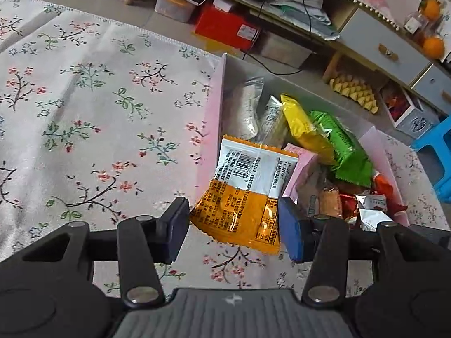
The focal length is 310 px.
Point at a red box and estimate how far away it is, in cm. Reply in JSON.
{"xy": [227, 29], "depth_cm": 108.2}
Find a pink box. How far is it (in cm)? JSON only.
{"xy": [214, 109], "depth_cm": 29.2}
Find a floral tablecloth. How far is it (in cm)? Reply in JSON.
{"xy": [41, 117], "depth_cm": 23.4}
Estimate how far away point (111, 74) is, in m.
0.31
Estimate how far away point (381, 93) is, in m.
1.51
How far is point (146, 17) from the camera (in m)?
1.03
